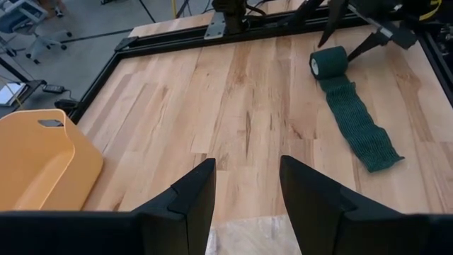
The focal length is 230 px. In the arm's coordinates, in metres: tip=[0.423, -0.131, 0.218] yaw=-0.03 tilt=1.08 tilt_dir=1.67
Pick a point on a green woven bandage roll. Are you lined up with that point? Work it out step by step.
Green woven bandage roll: pixel (367, 137)
Where the gripper would land if lowered vertically: below the image
Gap right in the image ~ 0.145 m
Gap up in the image ~ 0.149 m
Image right, in the arm's axes = (cos(yaw), sin(yaw)) = (cos(-0.03), sin(-0.03)) = (1.000, -0.030)
Image up, in the arm's axes = (-sin(yaw), cos(yaw)) = (0.030, 1.000)
Move = gap right * image right + gap up * image up = 0.145 * (1.000, -0.030) + 0.149 * (0.030, 1.000) = (0.149, 0.145) m
Target = tip + move = (0.423, -0.131) + (0.149, 0.145) = (0.572, 0.014) m
Length of the move = sqrt(0.149**2 + 0.145**2) = 0.208 m
Lined up (within 0.02 m)? 0.208 >= 0.02, so no
